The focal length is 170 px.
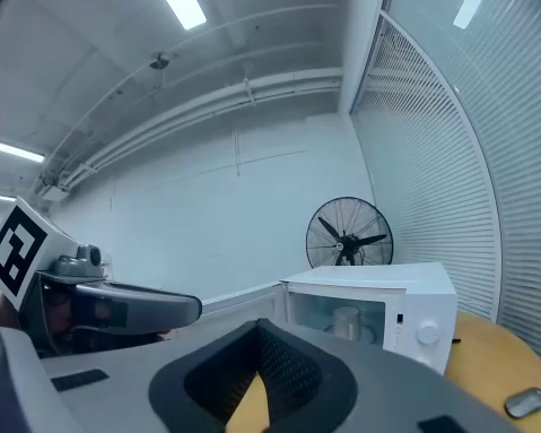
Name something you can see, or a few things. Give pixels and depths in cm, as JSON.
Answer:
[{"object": "cup", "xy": [348, 321], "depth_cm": 40.7}]

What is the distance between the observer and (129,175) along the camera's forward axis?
2.40 meters

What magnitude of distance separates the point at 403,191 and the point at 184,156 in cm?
254.0

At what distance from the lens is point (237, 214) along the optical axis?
6.354 feet

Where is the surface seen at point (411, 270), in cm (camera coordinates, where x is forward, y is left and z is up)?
(38.1, -38.7, -13.6)

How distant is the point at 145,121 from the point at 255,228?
1.99 meters

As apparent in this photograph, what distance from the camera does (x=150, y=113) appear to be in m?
1.93

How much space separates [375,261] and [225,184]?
1777 millimetres

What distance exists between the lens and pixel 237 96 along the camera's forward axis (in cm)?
173.3

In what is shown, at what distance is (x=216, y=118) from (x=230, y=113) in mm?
225

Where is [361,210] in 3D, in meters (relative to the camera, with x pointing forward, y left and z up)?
(1.224, -0.691, 0.052)

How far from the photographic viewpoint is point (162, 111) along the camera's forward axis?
1.94m

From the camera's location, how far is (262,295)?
439 millimetres

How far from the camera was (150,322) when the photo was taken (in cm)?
9.4

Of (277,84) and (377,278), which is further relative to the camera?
(277,84)

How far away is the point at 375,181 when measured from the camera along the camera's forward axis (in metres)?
1.45

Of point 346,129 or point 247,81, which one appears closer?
point 247,81

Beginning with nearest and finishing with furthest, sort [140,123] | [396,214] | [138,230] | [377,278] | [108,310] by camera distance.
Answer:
1. [108,310]
2. [377,278]
3. [396,214]
4. [140,123]
5. [138,230]
